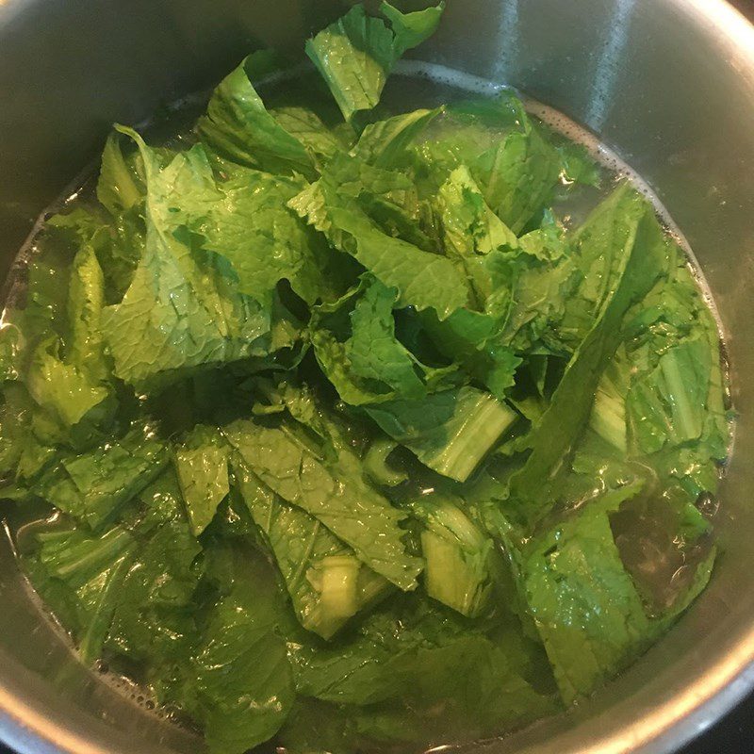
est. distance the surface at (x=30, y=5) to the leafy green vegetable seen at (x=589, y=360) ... 7.5 inches
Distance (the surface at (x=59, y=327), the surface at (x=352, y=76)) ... 4.8 inches
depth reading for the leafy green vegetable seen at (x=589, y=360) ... 12.0 inches
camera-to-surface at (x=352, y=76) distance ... 13.3 inches
